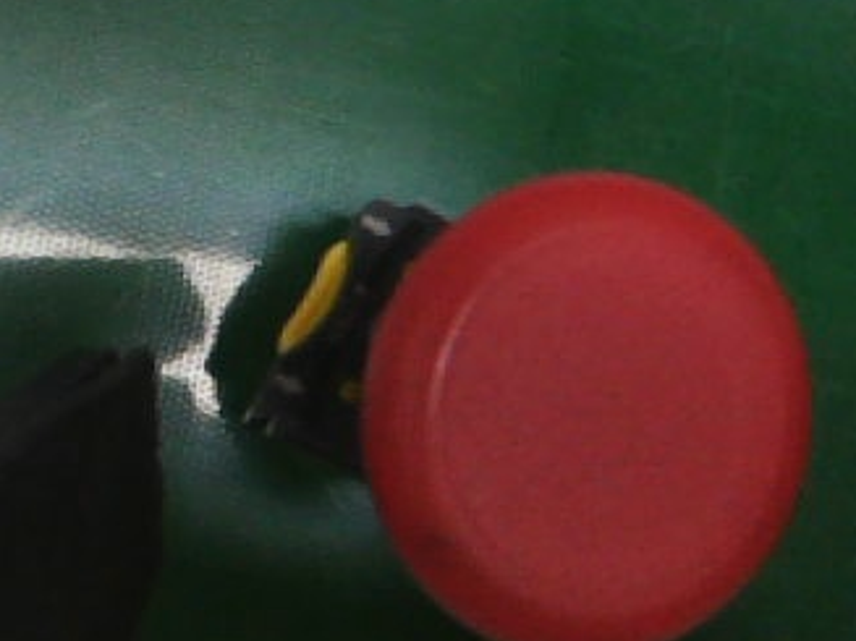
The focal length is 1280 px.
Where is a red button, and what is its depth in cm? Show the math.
Location: (587, 412)
Edges: (362, 417), (810, 417)
Size in pixels = 810 - 362 = 448 px
Physical size ~ 4.0 cm
Depth = focal length * physical size / size in pixels = 1280 * 4.0 / 448 = 11.4 cm
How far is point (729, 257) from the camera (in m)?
0.116
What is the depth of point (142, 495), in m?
0.098
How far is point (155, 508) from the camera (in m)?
0.100
